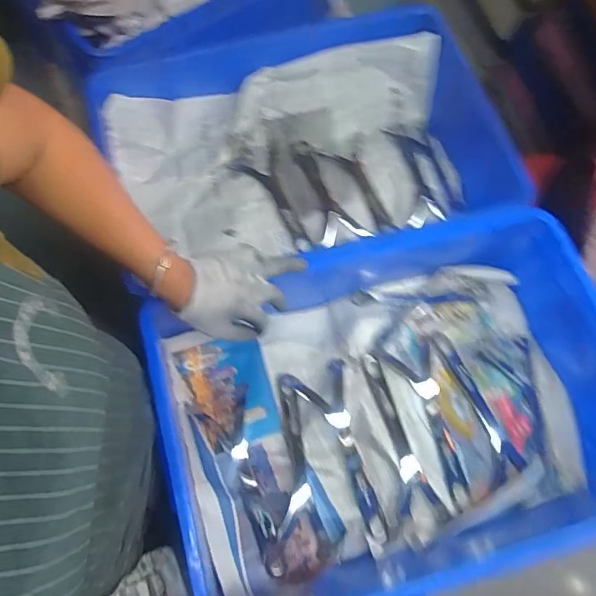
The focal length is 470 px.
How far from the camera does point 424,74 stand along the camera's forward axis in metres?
0.740

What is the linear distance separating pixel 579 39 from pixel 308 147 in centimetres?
85.6

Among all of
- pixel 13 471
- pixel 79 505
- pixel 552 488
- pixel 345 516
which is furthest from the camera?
pixel 552 488

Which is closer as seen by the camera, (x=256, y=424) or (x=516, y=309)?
(x=256, y=424)

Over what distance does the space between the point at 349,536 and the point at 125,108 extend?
653mm

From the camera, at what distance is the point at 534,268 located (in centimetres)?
66.2

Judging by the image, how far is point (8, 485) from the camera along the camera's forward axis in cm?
23.2

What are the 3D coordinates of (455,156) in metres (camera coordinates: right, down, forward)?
(0.252, -0.233, 0.809)

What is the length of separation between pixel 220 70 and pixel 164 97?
0.092 meters

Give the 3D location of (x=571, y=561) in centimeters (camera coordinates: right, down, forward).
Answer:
(49.6, 48.6, 96.6)

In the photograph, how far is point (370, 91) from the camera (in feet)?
2.486

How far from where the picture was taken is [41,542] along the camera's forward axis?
0.243 meters

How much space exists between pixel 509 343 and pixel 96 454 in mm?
590

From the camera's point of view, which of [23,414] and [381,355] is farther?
[381,355]

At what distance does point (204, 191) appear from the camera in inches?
27.23

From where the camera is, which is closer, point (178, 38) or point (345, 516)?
point (345, 516)

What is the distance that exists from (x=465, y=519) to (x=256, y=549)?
25.2 centimetres

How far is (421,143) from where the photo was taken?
76.0cm

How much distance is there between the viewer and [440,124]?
0.802 m

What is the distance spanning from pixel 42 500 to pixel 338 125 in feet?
2.165

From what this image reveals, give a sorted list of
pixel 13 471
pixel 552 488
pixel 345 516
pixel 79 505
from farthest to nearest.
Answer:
pixel 552 488
pixel 345 516
pixel 79 505
pixel 13 471

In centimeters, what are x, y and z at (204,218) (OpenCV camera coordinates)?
(-13.9, -11.7, 67.7)

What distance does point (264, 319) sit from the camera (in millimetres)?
538
